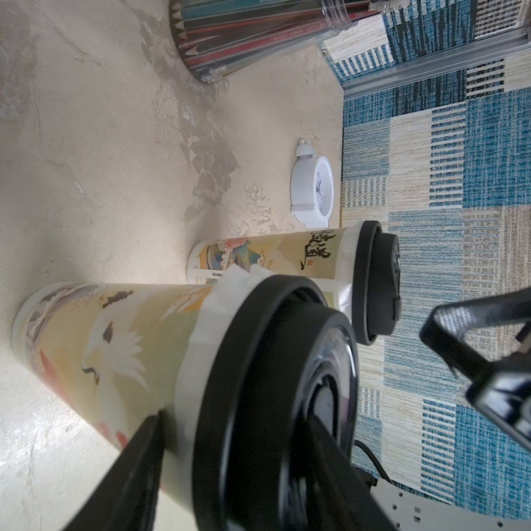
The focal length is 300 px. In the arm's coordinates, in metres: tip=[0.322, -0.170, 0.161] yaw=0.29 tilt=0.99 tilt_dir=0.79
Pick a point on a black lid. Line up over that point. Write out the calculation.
Black lid: pixel (375, 268)
Going straight down, the gripper lands at: (33, 340)
Gap right in the image ≈ 0.163 m
Gap up in the image ≈ 0.038 m
Image right, in the arm's axes = (cos(yaw), sin(yaw)) = (cos(0.29), sin(0.29)) = (0.958, 0.286)
Image up, in the arm's axes = (-sin(yaw), cos(yaw)) = (-0.286, 0.958)
Move = gap right × image right + gap up × image up = 0.163 × (0.958, 0.286) + 0.038 × (-0.286, 0.958) = (0.145, 0.083) m
Goal = tip + move = (0.322, -0.170) + (0.145, 0.083) = (0.467, -0.087) m
Length of the move = √(0.145² + 0.083²) = 0.167 m
Already lined up (within 0.02 m)? 0.167 ≥ 0.02, so no
